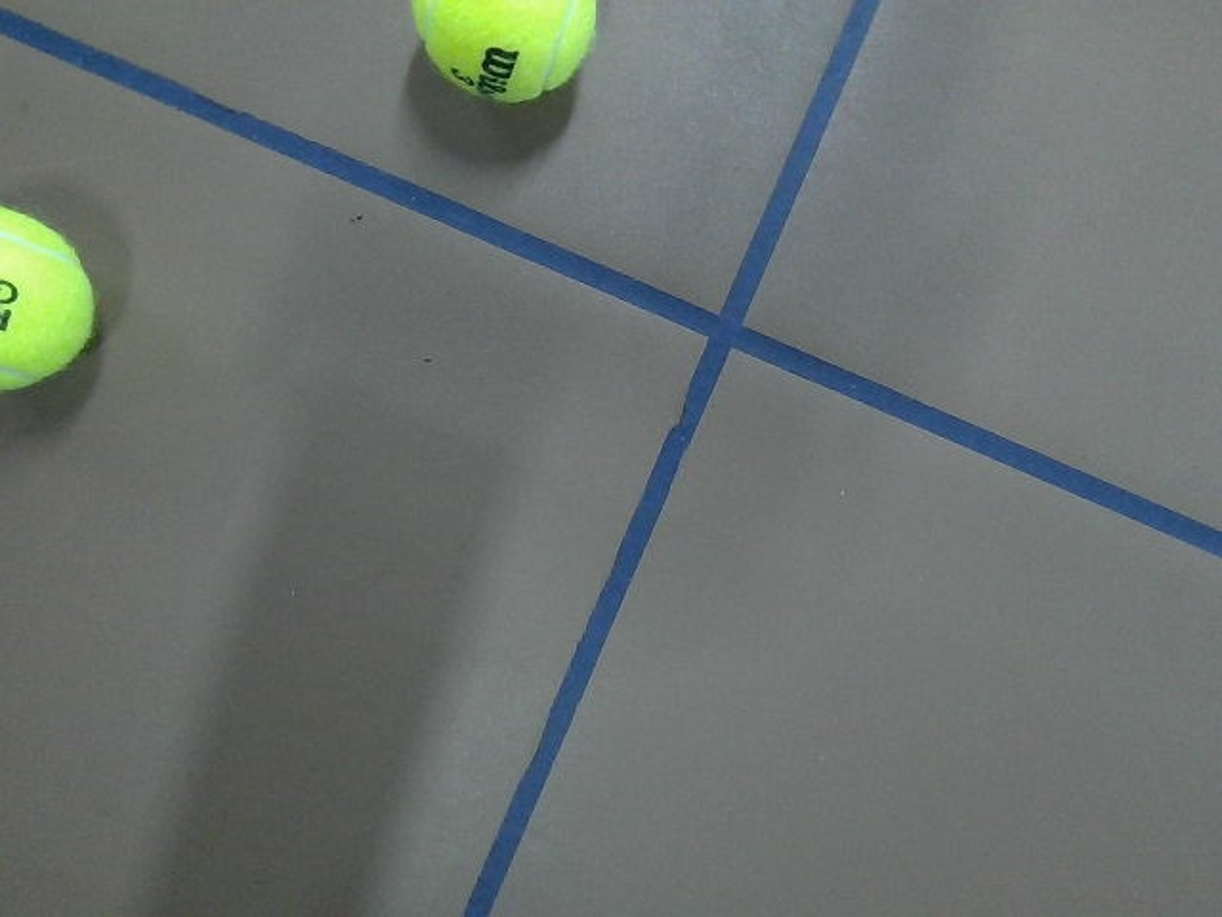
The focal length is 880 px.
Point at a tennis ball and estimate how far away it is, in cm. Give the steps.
Pixel: (506, 48)
Endpoints: (426, 51), (587, 51)
Size in the image = 587 - 426 = 161 px
True size ≈ 5.9 cm
Distance = focal length × true size / size in the image = 880 × 5.9 / 161 = 32.2 cm
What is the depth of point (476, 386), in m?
0.368
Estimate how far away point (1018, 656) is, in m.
0.376
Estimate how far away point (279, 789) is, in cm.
36.9
